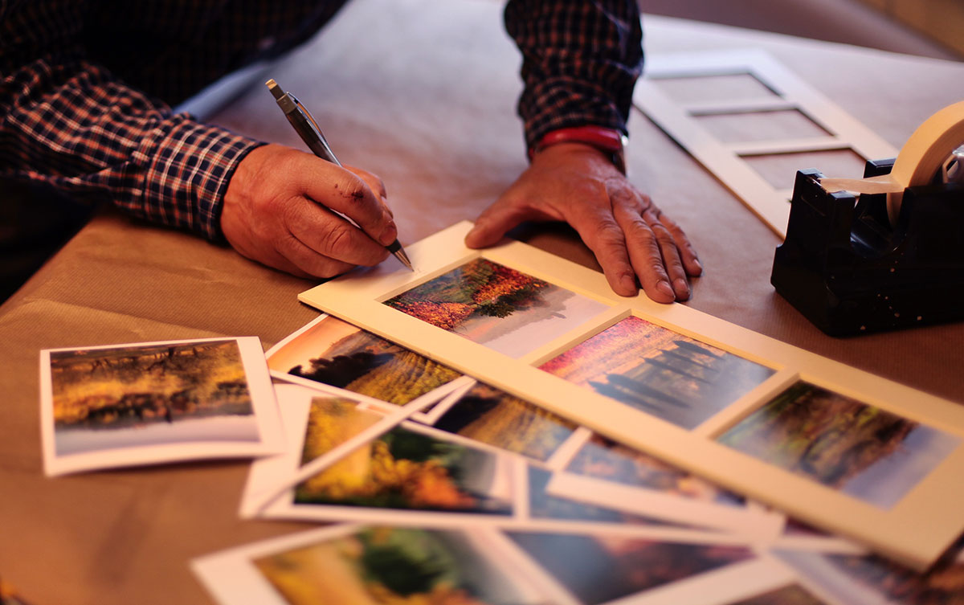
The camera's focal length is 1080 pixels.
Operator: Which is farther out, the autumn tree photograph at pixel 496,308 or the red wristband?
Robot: The red wristband.
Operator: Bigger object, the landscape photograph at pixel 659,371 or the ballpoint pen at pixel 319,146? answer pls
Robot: The ballpoint pen.
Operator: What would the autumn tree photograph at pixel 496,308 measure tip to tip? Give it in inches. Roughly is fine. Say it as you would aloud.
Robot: Five inches.
